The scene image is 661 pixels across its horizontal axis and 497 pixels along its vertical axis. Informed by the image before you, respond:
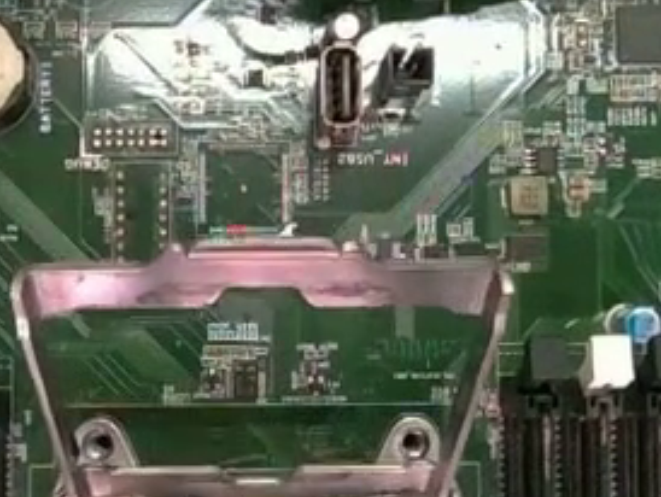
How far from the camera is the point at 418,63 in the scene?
172 mm

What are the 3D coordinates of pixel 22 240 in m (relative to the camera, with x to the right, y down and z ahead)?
(-0.055, -0.002, 0.169)

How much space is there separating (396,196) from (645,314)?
0.156ft

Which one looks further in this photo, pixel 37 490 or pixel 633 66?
pixel 633 66

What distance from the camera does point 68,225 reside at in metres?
0.170

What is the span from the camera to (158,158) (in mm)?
173

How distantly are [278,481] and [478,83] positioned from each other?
8.0 centimetres

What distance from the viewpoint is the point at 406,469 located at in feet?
0.552

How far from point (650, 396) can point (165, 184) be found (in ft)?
0.302

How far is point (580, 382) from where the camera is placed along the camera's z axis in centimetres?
16.3

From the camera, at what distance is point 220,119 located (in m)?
0.175

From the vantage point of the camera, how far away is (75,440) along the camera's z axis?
164 mm

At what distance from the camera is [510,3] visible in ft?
0.599

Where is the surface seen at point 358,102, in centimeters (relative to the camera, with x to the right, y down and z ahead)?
(0.4, -2.4, 16.3)

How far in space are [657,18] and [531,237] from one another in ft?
0.154

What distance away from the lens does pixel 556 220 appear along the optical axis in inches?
7.03

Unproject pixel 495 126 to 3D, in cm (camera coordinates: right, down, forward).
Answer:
(3.0, -2.2, 17.9)

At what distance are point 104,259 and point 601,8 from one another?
102 millimetres

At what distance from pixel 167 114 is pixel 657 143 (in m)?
0.089
